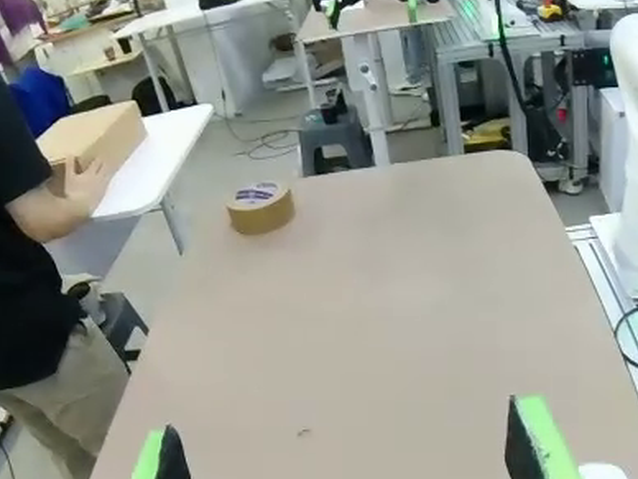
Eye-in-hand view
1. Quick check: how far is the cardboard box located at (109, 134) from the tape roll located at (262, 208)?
611 millimetres.
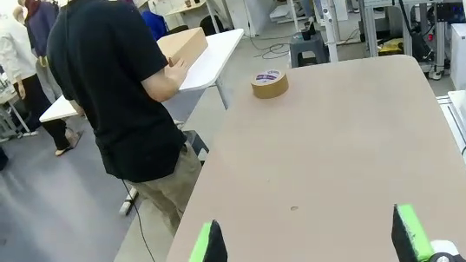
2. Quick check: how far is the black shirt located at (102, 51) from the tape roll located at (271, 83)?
474 millimetres.
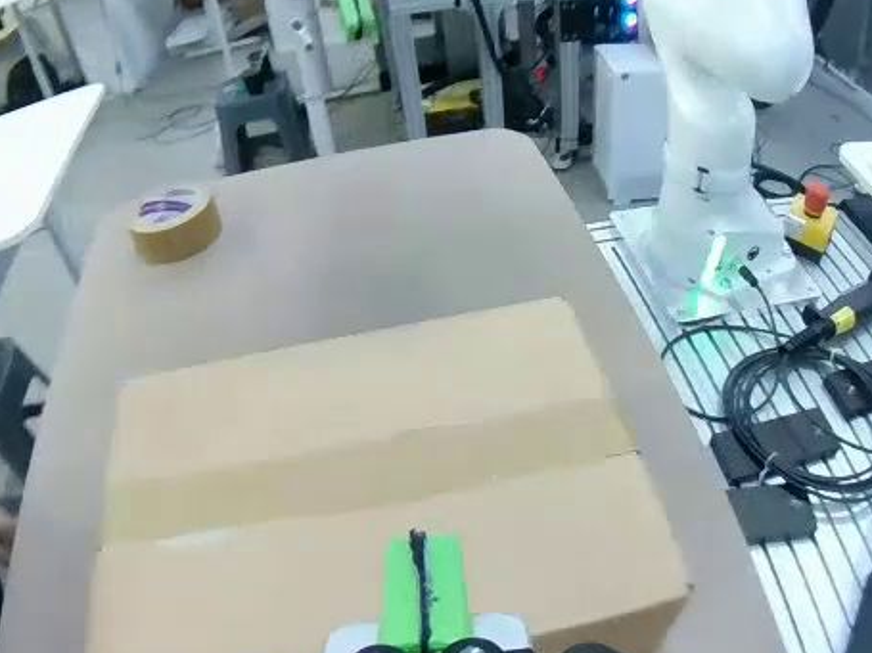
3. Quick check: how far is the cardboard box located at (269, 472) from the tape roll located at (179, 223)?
417 millimetres.
